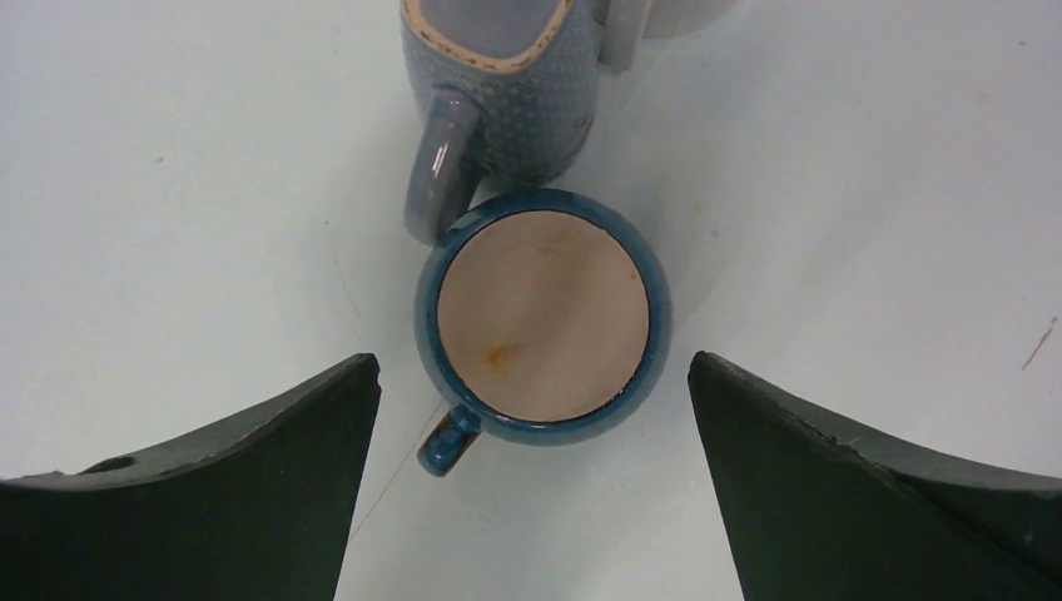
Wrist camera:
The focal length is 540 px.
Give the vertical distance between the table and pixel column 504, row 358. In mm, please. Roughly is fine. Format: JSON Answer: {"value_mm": 63}
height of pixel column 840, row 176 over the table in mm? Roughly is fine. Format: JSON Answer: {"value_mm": 0}
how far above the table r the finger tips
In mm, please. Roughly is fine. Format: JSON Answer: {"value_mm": 71}
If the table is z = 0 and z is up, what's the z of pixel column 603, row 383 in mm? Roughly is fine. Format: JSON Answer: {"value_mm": 63}
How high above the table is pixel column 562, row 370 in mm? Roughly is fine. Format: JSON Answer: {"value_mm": 63}
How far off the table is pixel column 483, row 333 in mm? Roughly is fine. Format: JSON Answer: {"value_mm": 63}
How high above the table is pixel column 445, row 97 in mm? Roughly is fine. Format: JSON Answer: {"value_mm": 75}
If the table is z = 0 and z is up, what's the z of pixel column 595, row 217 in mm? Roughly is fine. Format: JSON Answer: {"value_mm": 61}
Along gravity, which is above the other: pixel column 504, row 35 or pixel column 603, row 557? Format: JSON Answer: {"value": "pixel column 504, row 35"}
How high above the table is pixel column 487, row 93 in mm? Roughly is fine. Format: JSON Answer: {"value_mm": 78}
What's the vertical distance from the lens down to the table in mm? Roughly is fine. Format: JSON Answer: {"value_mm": 221}
